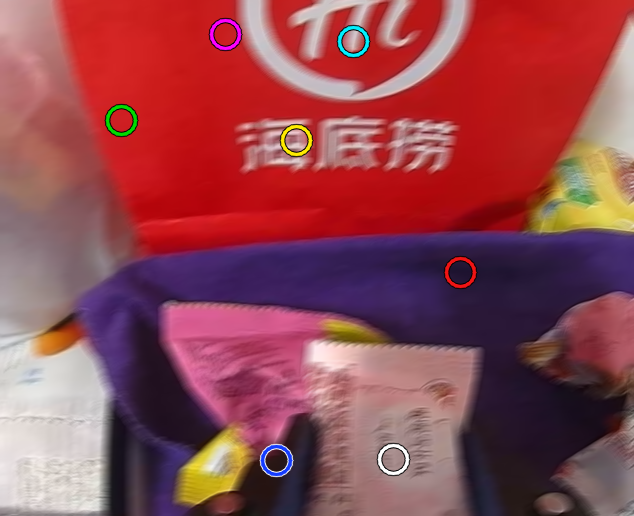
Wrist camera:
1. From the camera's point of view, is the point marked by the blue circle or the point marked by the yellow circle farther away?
the point marked by the yellow circle
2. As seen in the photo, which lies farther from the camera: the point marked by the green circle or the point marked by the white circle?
the point marked by the green circle
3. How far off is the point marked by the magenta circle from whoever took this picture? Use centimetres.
13.5cm
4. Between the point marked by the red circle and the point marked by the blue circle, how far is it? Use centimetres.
16.1cm
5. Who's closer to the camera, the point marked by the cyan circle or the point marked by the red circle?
the point marked by the cyan circle
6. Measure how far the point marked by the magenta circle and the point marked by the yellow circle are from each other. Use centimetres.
5.9cm
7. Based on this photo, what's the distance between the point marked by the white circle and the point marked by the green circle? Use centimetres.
16.7cm
